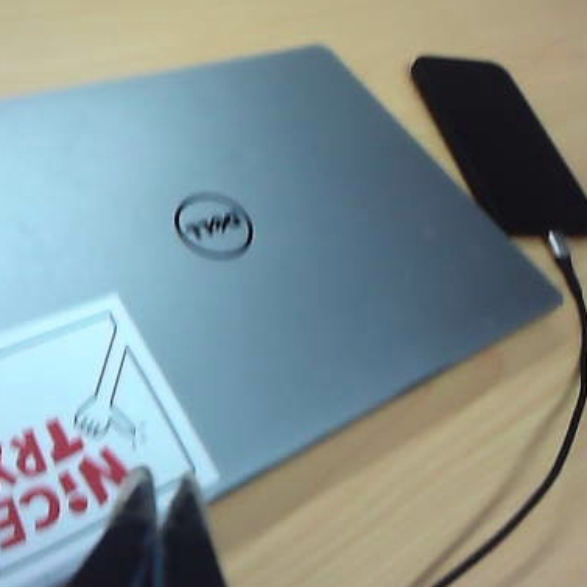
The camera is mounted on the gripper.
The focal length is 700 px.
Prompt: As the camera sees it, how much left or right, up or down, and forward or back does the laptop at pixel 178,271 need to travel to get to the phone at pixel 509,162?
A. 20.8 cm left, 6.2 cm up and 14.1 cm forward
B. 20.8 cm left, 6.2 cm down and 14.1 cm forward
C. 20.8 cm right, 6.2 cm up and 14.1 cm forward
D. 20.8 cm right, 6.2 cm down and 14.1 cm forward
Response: C

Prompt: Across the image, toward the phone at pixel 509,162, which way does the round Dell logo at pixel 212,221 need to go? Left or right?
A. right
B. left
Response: A

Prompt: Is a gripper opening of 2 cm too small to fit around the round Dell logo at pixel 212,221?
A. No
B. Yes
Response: B

